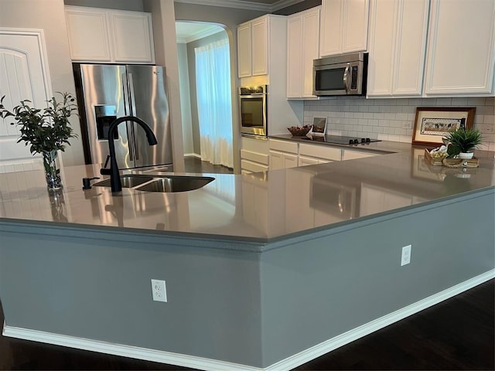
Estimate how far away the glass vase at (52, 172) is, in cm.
215.0
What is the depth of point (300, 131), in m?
5.020
